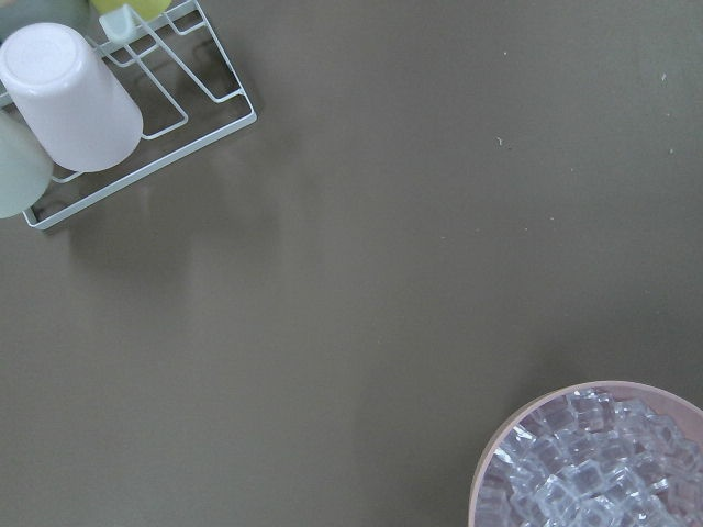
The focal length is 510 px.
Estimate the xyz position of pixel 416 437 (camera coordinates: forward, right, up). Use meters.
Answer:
(0.434, 0.055, -0.145)

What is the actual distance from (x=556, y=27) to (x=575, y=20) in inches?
0.77

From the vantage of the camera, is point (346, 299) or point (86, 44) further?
point (346, 299)

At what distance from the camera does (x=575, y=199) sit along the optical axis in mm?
457

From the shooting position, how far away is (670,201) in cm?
45.4

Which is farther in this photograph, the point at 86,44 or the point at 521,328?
the point at 521,328

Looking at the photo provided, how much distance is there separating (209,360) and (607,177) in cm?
39.1

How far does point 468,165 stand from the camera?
464mm

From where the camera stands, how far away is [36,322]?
457 mm

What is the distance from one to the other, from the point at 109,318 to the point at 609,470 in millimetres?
424

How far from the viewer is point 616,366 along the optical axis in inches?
17.22

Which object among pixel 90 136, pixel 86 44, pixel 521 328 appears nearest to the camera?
pixel 86 44

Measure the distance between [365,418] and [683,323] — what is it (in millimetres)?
287

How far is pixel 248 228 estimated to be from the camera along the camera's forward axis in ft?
1.52

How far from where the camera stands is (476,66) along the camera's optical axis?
0.48 metres

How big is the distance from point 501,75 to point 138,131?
0.32 meters

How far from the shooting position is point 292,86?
480mm

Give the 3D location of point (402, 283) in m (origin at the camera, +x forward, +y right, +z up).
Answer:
(0.452, 0.045, -0.015)

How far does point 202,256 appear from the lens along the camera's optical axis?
0.46 m

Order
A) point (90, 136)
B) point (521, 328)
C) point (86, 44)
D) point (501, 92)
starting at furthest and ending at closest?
1. point (501, 92)
2. point (521, 328)
3. point (90, 136)
4. point (86, 44)

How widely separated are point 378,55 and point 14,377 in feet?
1.44

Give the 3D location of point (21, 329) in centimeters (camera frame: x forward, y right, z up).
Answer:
(45.6, -29.6, -5.7)
